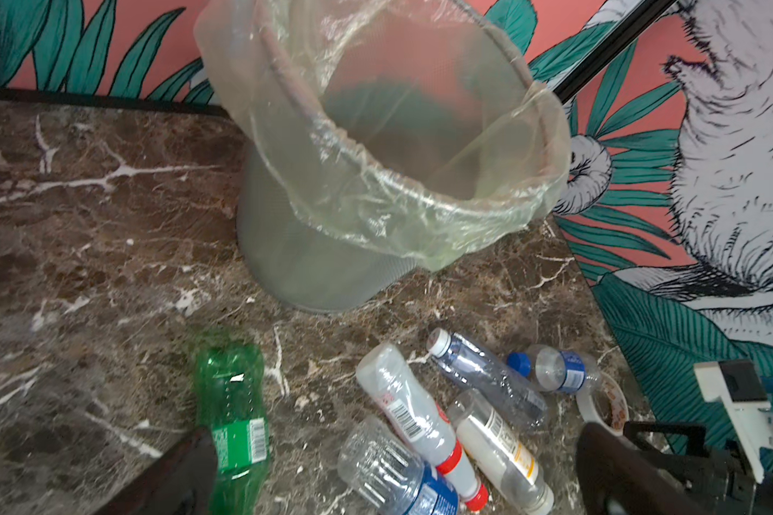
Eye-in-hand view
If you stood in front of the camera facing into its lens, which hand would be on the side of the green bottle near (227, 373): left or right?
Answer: right
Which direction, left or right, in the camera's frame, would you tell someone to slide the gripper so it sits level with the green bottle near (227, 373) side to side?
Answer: left
